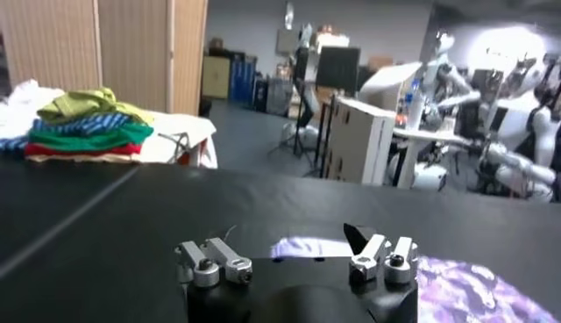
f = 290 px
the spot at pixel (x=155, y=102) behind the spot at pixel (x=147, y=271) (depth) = 1.73 metres
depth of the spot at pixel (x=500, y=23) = 6.07 metres
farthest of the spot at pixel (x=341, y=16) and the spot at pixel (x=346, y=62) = the spot at pixel (x=341, y=16)
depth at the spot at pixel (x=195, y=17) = 2.23 metres
